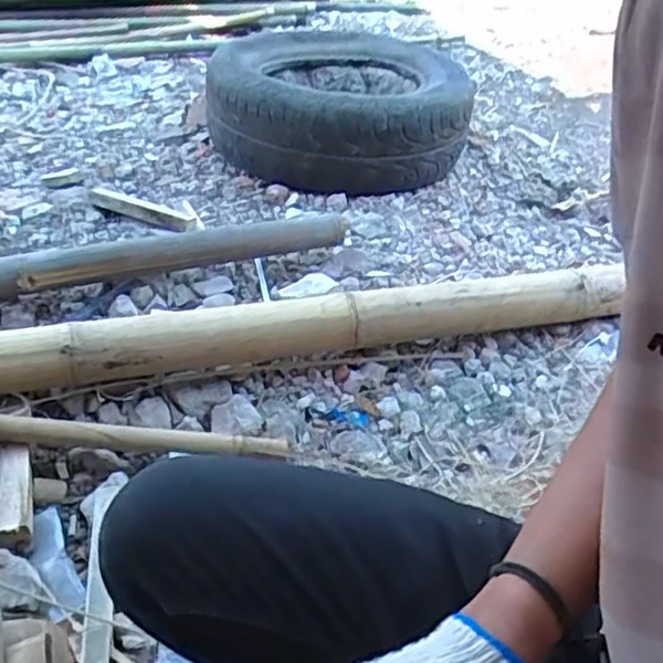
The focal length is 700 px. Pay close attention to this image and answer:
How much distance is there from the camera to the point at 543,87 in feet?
7.303

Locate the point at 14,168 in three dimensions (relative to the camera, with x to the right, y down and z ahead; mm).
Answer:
(-663, -341, 1458)

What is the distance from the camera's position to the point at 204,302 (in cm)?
117.2

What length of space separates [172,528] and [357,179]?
43.33 inches

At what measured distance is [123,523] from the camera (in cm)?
47.3

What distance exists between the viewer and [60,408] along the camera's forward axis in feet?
3.068

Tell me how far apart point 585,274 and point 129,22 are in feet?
5.073

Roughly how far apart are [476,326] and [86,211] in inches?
30.03

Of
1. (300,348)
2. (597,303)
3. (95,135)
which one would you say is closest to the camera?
(300,348)

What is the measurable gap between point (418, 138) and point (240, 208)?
0.393 metres

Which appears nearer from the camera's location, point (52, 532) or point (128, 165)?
point (52, 532)

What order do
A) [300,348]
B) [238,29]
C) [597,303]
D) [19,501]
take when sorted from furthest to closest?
1. [238,29]
2. [597,303]
3. [300,348]
4. [19,501]

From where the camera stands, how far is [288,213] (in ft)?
4.749

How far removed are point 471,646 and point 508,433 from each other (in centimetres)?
68.2

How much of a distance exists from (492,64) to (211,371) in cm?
177.0

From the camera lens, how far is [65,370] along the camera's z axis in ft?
2.999

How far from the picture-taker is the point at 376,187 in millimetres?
1478

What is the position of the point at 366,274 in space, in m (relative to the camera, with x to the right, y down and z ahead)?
(0.064, -0.104, 1.275)

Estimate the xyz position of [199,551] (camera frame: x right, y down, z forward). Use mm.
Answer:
(-86, 144, 454)

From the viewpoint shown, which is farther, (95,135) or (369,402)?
(95,135)

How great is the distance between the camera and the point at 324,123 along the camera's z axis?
139.5 cm

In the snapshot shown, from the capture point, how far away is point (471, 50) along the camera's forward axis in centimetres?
239.3

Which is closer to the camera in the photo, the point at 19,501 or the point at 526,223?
the point at 19,501
